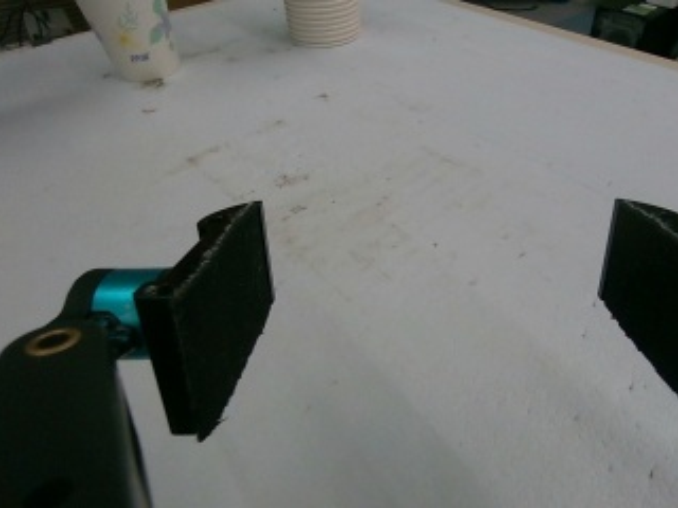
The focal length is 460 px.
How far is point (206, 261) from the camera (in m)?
0.084
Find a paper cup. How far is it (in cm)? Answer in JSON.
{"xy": [130, 22], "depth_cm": 36.5}
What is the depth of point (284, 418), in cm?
17.5
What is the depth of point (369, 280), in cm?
22.4
